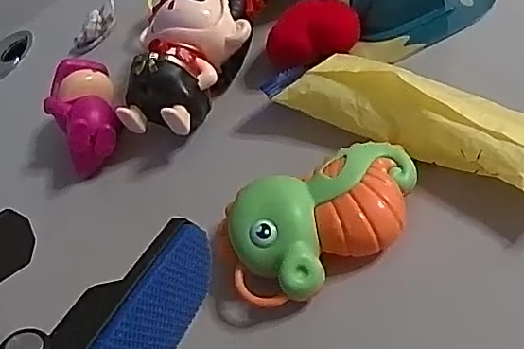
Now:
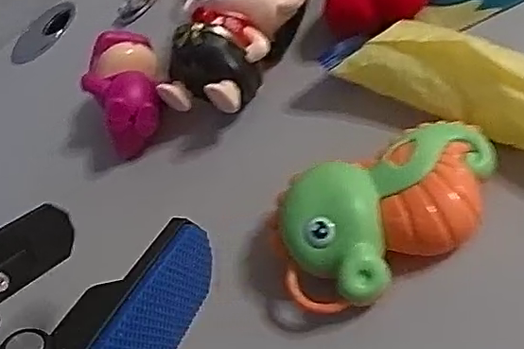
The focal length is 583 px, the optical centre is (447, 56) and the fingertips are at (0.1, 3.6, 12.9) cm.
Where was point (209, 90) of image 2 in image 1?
[164, 113]
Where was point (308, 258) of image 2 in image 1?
[253, 258]
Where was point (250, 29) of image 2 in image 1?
[200, 60]
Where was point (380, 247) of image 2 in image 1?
[316, 248]
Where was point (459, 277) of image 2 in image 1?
[386, 278]
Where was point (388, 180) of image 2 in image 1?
[323, 189]
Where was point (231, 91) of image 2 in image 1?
[183, 115]
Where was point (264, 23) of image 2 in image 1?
[213, 54]
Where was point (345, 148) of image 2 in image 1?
[286, 165]
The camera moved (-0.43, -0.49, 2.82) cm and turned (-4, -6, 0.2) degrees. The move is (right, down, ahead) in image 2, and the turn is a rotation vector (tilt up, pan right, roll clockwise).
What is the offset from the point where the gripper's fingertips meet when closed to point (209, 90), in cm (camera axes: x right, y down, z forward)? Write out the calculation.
Match in image 1: (164, 113)
Lens distortion: too large to triangulate
Estimated depth ≈ 21.9 cm
Right of the camera ≈ -9.5 cm
Down from the camera ≈ 1.3 cm
Offset = (right, down, depth) - fingertips = (-9.5, 1.3, 21.9) - (0.1, 3.6, 12.9) = (-9.6, -2.3, 9.0) cm
If I closed now, would that point be between the fingertips? no
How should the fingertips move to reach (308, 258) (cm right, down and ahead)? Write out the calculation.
Match in image 1: (253, 258)
Lens distortion: too large to triangulate
Estimated depth ≈ 16.5 cm
Right of the camera ≈ -4.2 cm
Down from the camera ≈ 6.1 cm
Offset = (right, down, depth) - fingertips = (-4.2, 6.1, 16.5) - (0.1, 3.6, 12.9) = (-4.3, 2.5, 3.6) cm
If I closed now, would that point be between the fingertips? no
